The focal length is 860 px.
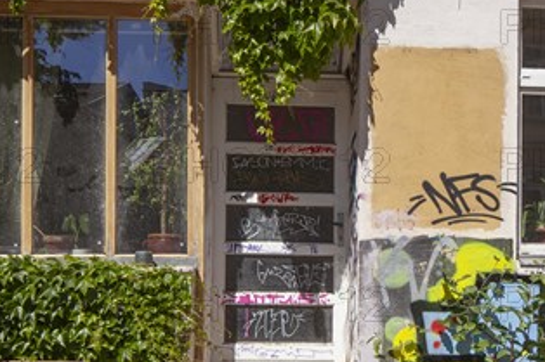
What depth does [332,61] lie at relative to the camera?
21.8 feet

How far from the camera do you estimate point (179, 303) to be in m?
5.88

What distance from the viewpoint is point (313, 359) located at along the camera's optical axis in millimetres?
6575

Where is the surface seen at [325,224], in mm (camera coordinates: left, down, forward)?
(-414, 339, 6667)

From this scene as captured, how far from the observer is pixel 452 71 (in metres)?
5.98

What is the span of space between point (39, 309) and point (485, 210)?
3.10 metres

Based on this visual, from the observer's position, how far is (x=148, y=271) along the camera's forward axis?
5888 mm

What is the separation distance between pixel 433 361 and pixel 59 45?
349 cm

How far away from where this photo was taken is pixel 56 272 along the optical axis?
5.87m

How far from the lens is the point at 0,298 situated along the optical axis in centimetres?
578

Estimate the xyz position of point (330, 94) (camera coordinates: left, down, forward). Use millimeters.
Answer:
(-456, -677, 6718)

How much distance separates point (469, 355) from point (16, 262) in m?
3.16

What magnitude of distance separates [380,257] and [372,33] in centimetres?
156

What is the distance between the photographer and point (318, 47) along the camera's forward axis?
224 inches

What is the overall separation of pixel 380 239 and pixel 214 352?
1621 millimetres

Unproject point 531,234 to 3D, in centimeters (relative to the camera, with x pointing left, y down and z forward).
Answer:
(-191, 40, 621)

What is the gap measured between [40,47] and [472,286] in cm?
353

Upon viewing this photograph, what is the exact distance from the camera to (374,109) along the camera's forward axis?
5.98 metres
